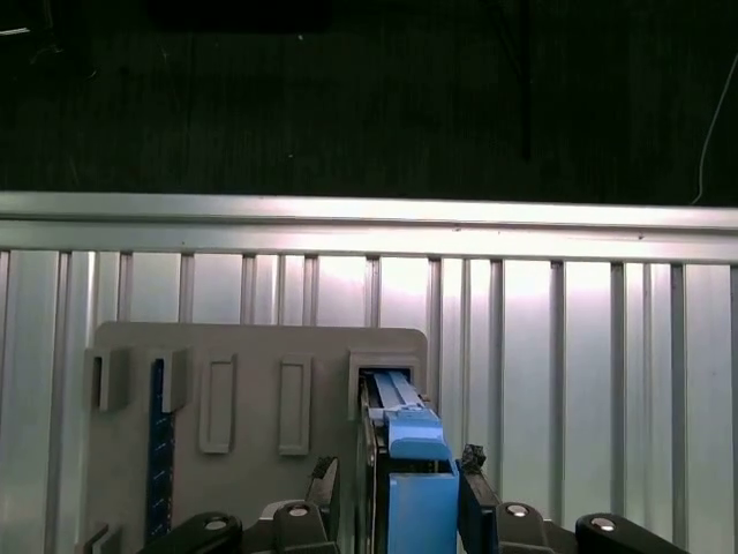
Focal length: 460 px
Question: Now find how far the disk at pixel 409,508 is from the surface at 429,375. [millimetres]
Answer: ~159 millimetres

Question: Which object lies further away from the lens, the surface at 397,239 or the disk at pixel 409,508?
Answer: The surface at 397,239, by depth.

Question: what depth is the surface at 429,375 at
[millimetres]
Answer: It's about 289 millimetres away.

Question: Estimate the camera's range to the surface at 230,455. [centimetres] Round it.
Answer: The camera is 28 centimetres from the surface at 230,455.

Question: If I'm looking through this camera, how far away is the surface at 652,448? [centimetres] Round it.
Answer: Maybe 29 centimetres.

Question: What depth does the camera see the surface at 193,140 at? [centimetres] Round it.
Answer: Maybe 114 centimetres.

